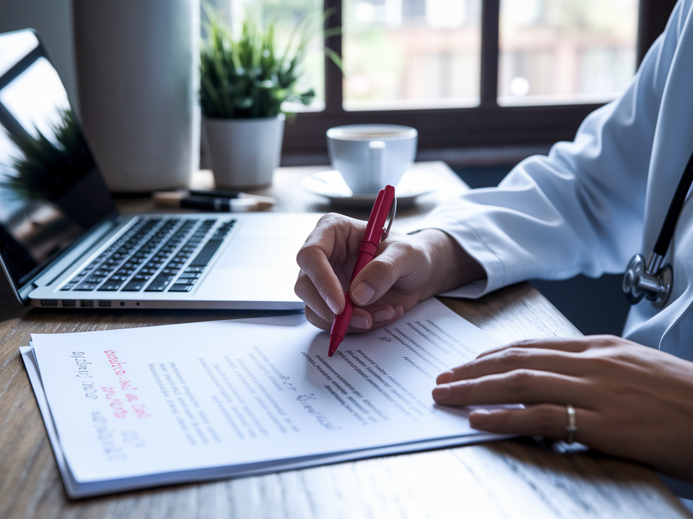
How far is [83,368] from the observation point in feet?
1.61

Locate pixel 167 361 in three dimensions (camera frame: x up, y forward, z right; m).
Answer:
(-0.08, 0.50, -0.14)

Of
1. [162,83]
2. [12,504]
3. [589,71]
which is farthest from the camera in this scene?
[589,71]

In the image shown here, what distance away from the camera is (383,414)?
0.43 meters

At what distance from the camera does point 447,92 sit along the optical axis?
1702 mm

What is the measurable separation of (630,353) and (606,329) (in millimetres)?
1267

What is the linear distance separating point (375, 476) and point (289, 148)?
1.32 meters

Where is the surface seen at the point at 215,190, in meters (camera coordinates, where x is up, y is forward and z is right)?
(0.12, 1.07, -0.22)

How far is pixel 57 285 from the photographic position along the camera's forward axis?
653 millimetres

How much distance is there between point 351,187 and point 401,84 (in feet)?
2.58

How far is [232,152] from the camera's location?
3.63ft

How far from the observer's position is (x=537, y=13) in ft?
5.42

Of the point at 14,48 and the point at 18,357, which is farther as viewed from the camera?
the point at 14,48

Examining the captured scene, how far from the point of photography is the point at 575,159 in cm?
90

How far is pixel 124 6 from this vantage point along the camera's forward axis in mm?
1003

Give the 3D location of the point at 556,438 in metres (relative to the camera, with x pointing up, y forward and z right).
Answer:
(-0.11, 0.41, 0.13)

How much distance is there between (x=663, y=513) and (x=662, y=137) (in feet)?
1.84

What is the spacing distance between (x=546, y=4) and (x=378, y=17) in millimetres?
438

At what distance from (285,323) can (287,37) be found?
3.68 ft

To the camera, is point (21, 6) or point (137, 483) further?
point (21, 6)

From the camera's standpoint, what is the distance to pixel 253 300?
612 millimetres

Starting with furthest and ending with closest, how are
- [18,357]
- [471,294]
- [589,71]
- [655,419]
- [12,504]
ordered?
1. [589,71]
2. [471,294]
3. [18,357]
4. [655,419]
5. [12,504]

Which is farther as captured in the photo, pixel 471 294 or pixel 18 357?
pixel 471 294
